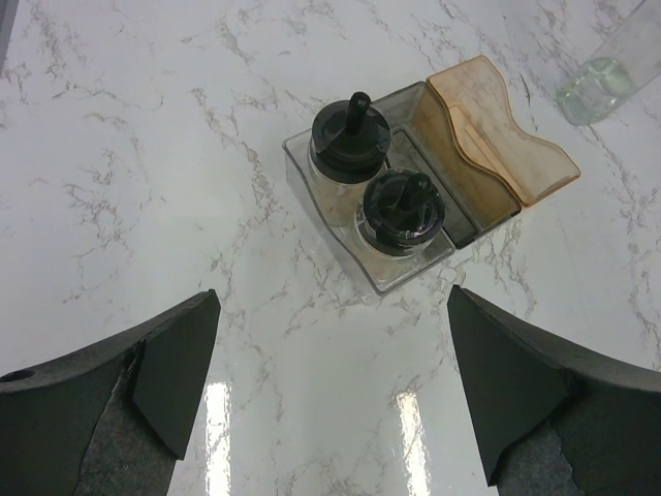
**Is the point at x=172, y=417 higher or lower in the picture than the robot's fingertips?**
lower

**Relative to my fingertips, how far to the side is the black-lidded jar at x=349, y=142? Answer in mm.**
right 12 mm

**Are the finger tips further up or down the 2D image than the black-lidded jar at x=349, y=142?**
down

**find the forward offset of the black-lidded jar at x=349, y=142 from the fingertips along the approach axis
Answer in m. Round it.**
0.17 m

